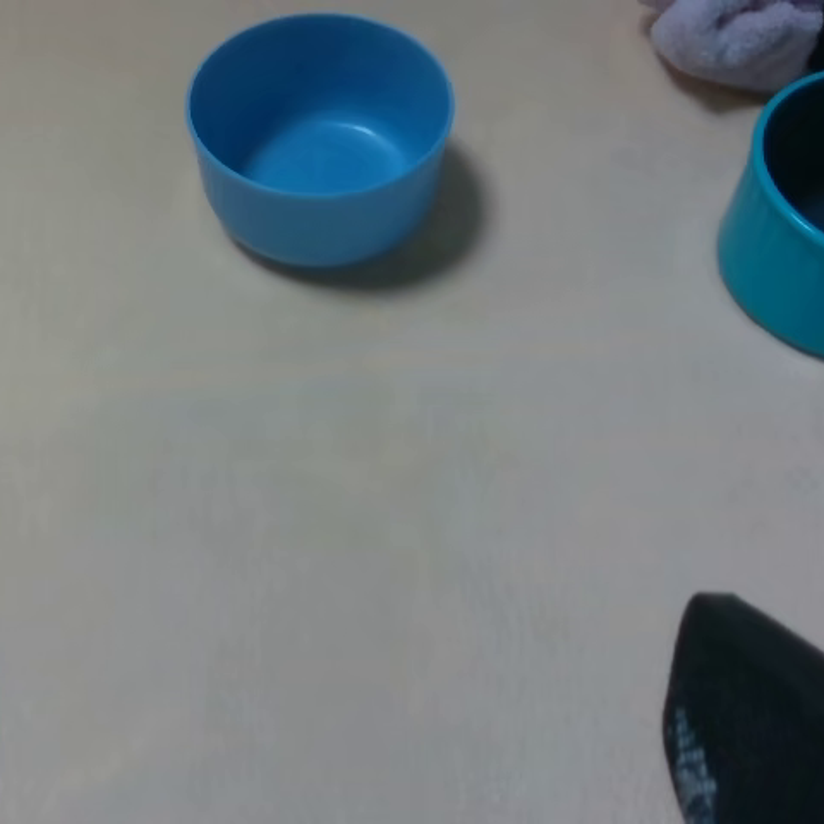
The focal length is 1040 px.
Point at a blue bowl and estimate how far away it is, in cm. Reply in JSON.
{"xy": [773, 236], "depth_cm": 40.6}
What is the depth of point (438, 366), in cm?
44.2
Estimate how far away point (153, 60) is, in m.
0.565
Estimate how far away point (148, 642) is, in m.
0.375
